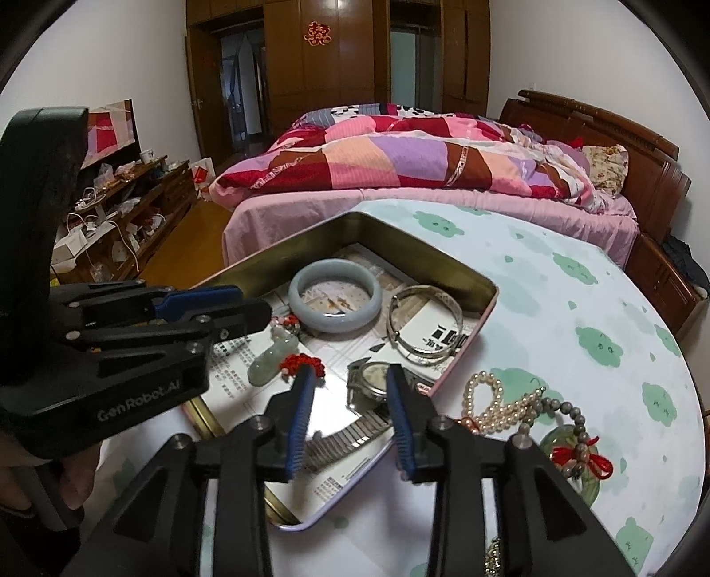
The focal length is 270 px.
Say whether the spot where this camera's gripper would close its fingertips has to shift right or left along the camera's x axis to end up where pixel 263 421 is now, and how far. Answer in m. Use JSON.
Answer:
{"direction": "left", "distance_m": 0.026}

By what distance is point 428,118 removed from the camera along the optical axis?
96.5cm

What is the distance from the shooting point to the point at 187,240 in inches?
61.37

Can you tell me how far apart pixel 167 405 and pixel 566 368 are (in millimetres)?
258

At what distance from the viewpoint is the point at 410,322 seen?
207mm

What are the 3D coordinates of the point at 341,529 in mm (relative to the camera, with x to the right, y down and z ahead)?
(-3, 118, 106)

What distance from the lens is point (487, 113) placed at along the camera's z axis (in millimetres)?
2449

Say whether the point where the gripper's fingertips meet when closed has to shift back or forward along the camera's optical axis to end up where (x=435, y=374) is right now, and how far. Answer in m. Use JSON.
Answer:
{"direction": "forward", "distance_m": 0.041}

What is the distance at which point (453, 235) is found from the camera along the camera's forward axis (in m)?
0.29

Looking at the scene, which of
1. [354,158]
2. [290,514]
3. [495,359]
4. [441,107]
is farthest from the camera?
[441,107]

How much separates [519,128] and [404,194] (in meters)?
1.77

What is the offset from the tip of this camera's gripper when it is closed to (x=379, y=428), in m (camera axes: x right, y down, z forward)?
(0.018, 0.036, 0.015)

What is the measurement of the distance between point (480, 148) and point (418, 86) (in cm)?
307.1

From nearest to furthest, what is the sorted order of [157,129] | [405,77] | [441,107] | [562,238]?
1. [562,238]
2. [157,129]
3. [441,107]
4. [405,77]

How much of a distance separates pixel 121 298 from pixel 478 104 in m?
3.78

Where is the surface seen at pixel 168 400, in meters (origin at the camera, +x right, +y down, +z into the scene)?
(-0.055, 0.030, 0.067)

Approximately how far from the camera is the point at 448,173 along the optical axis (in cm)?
76.8

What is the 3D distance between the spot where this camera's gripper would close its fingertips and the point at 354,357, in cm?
5.4

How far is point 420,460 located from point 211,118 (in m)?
3.80

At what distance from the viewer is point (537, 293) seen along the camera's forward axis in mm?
227

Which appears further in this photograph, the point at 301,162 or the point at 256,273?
the point at 301,162

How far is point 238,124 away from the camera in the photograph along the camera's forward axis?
3363mm

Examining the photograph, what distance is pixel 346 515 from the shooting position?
0.11m

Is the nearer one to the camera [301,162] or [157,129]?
[301,162]

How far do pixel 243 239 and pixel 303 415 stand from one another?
79.8cm

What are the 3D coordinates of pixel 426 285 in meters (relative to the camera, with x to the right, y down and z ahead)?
(0.068, -0.015, 0.224)

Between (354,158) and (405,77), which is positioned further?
(405,77)
